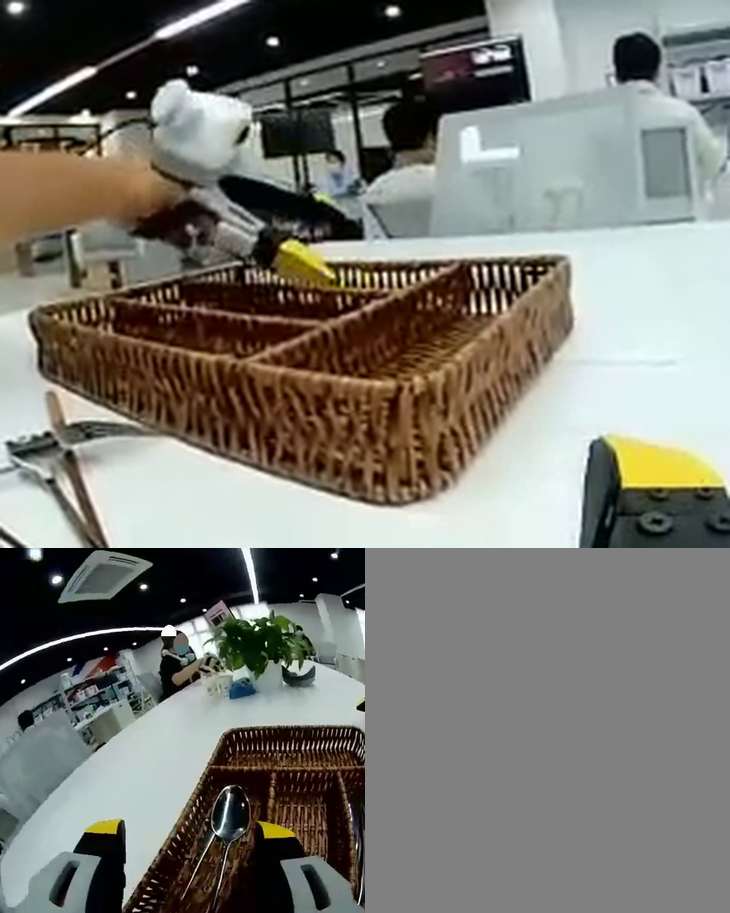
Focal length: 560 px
[request] Which of the two, the surface at (350, 475) or the surface at (459, 315), is further from the camera? Answer in a sentence.
[reply] Of the surface at (350, 475) and the surface at (459, 315), the more distant from the viewpoint is the surface at (459, 315).
[request] What distance is the loose utensils at (82, 519) from the camera at? Answer in a sentence.
[reply] The distance from the camera to the loose utensils at (82, 519) is 195 mm.
[request] Measure how far the loose utensils at (82, 519) and the surface at (255, 393) are from each other. Answer in a sentence.
[reply] The direct distance between the loose utensils at (82, 519) and the surface at (255, 393) works out to 95 mm.
